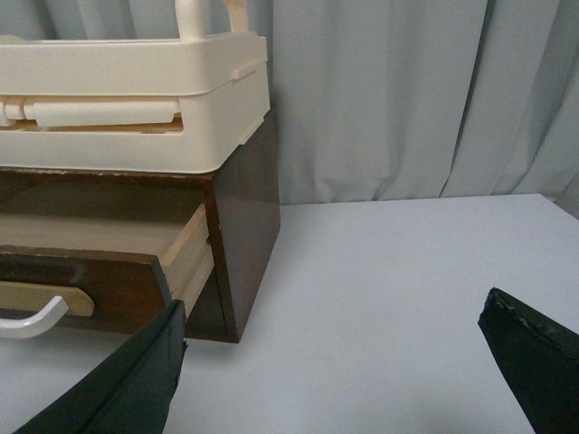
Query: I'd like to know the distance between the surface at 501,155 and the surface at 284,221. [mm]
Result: 412 mm
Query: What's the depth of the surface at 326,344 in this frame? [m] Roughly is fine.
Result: 0.42 m
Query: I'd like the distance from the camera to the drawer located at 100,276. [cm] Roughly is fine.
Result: 25 cm
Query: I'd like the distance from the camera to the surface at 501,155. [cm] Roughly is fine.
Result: 65 cm
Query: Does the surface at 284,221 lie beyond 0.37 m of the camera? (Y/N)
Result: Y
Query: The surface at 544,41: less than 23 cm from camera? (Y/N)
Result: N
